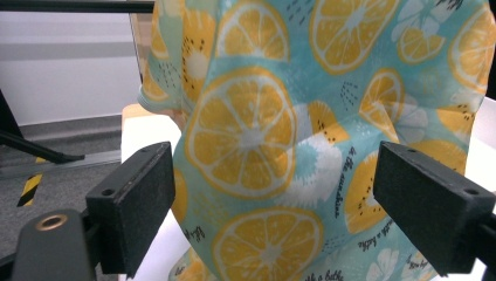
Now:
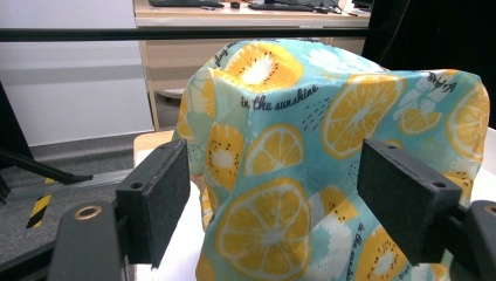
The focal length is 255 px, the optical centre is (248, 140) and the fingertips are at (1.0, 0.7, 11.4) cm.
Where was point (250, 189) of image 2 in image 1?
[223, 73]
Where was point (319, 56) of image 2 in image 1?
out of view
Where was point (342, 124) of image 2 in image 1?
[333, 27]
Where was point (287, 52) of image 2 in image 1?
out of view
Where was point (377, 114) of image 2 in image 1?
[374, 24]
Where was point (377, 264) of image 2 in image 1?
[369, 194]
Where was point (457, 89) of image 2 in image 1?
[464, 7]
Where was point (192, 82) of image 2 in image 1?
out of view
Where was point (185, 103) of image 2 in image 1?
[157, 6]
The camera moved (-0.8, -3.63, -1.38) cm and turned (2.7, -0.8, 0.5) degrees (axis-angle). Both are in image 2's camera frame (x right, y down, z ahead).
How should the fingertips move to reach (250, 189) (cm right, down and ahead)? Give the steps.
Match in image 1: (223, 73)
Lens distortion: small
With the camera's turn undone = (223, 73) rotated by (-2.7, 0.8, -0.5) degrees = (226, 86)
Disparity in y = 86 − 189 = -103 px
Pixels from centre = 86 − 140 = -54 px
Depth = (focal length × move down − pixels from centre × move ahead) / disparity = (255 × (-3.63) − (-54) × (-1.38)) / (-103) = (-925.65 − 74.52) / (-103) = -1000.17 / (-103) = 9.7 cm
Right of the camera = (x − centre x) × depth / focal length = (250 − 248) × 9.7 / 255 = 0.1 cm
Down from the camera = (y − centre y) × depth / focal length = (189 − 140) × 9.7 / 255 = 1.9 cm
Offset = (right, down, depth) − fingertips = (0.1, 1.9, 9.7) − (1.0, 0.7, 11.4) = (-0.9, 1.2, -1.7) cm
Is that point where the fingertips would close? yes
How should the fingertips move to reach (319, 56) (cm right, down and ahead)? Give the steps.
Match in image 1: out of view, so can't triangulate
Depth ≈ 14.0 cm
Right of the camera = (x − centre x) × depth / focal length = (319 − 248) × 14.0 / 255 = 3.9 cm
Down from the camera = (y − centre y) × depth / focal length = (56 − 140) × 14.0 / 255 = -4.6 cm
Offset = (right, down, depth) − fingertips = (3.9, -4.6, 14.0) − (1.0, 0.7, 11.4) = (2.9, -5.3, 2.6) cm
Is that point where the fingertips would close? no
